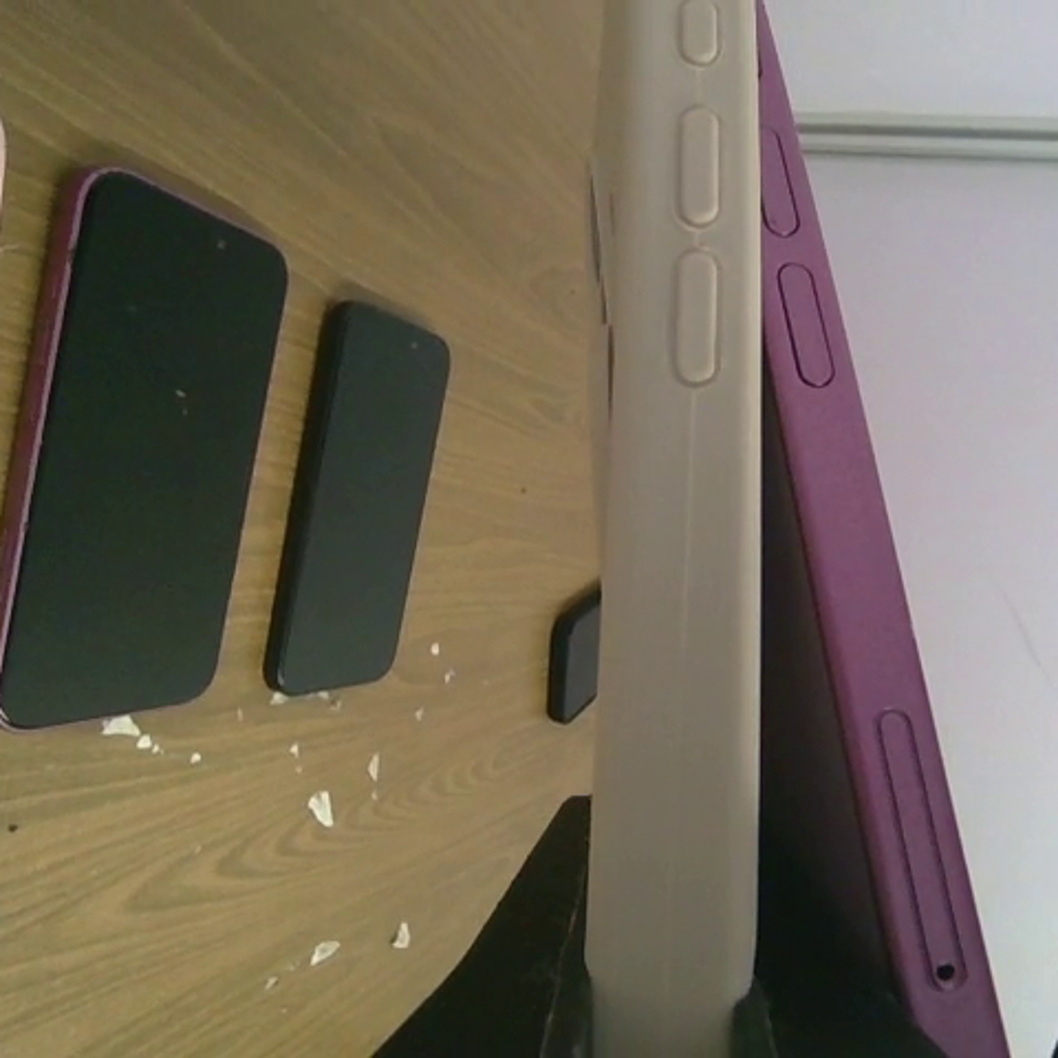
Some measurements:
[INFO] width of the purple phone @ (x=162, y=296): 6.8 centimeters
